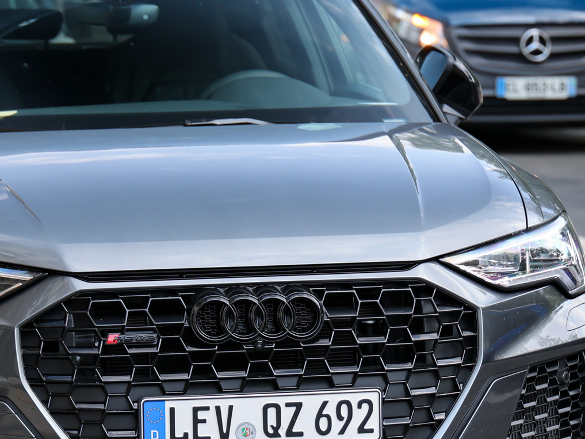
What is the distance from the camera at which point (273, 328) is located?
4186 millimetres

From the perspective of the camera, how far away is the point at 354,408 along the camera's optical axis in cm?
423

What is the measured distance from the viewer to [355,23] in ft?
18.9

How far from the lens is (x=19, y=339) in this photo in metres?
4.11

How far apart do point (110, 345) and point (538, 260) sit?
38.1 inches

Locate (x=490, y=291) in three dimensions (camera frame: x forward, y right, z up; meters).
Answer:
(4.34, 0.41, -0.15)

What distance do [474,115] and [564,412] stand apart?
11.0 m

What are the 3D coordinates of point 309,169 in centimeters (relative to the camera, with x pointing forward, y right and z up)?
(461, 4, 11)

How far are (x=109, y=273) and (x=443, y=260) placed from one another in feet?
2.31

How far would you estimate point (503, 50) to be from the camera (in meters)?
14.9

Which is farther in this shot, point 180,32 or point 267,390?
point 180,32

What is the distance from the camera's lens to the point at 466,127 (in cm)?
1604

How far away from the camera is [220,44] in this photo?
556 centimetres

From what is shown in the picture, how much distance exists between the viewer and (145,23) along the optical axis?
557cm

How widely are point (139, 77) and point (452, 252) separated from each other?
138 cm

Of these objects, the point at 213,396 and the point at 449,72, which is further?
the point at 449,72

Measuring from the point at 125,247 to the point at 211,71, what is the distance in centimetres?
137

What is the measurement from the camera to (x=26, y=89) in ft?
17.4

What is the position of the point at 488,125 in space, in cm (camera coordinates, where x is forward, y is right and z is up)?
(1563, 148, 71)

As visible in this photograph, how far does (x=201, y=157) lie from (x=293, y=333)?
0.64m

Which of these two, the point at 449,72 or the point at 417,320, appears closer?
the point at 417,320
